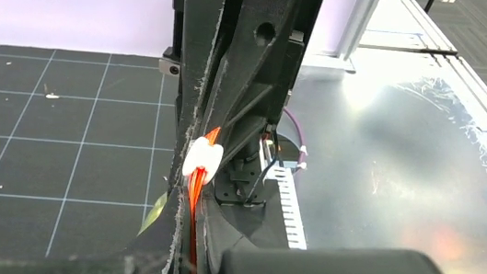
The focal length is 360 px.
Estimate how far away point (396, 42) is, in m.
0.839
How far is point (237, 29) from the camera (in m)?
0.149
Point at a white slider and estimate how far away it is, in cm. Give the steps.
Pixel: (204, 155)
Endpoints: (188, 153), (217, 166)
Span in the image = √((217 − 188)² + (166 − 153)²) = 32 px
Physical span ≈ 1.2 cm
Distance from the camera = focal length × physical span / span in the image = 360 × 1.2 / 32 = 13.5 cm
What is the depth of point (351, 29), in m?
0.724
